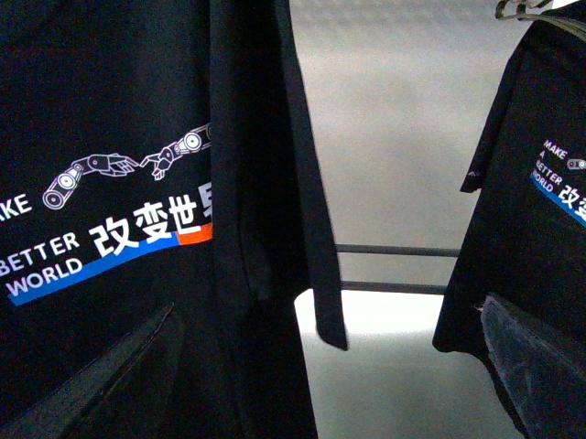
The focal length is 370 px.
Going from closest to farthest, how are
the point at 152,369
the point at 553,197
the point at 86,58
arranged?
1. the point at 152,369
2. the point at 86,58
3. the point at 553,197

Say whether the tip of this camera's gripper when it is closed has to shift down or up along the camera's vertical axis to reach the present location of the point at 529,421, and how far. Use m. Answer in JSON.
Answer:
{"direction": "down", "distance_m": 0.023}

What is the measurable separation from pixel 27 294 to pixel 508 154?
739mm

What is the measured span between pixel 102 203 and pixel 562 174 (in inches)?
25.64

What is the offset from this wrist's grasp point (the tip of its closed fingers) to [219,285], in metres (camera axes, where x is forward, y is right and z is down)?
(0.196, -0.068, 0.028)

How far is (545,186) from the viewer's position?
1.987ft

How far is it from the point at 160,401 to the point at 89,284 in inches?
11.24

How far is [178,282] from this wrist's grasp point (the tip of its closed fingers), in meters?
0.263

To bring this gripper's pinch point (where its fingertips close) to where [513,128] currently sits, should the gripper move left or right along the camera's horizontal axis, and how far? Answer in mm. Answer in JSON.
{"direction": "right", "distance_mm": 385}

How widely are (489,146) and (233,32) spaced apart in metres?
0.676

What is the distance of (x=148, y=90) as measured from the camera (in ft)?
0.882

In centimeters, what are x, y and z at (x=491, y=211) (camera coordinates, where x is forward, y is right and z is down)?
(70.2, 38.3, -2.4)

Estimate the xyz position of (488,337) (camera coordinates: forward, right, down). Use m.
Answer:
(0.098, 0.053, 0.031)

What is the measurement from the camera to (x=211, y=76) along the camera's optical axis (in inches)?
9.12

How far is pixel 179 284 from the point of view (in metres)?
0.335

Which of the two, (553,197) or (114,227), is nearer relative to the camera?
(114,227)

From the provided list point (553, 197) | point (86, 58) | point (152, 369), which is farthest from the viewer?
point (553, 197)

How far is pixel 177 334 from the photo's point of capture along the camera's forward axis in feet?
0.315

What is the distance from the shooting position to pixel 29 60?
0.252 metres

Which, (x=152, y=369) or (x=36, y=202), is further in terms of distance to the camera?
(x=36, y=202)

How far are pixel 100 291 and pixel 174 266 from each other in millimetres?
72

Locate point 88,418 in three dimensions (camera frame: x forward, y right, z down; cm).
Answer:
(6.4, -3.6, 3.4)

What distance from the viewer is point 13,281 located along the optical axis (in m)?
0.314

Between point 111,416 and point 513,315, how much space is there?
92mm

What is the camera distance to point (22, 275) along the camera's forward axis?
314mm

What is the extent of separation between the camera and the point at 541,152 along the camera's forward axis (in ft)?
1.983

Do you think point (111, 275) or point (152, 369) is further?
point (111, 275)
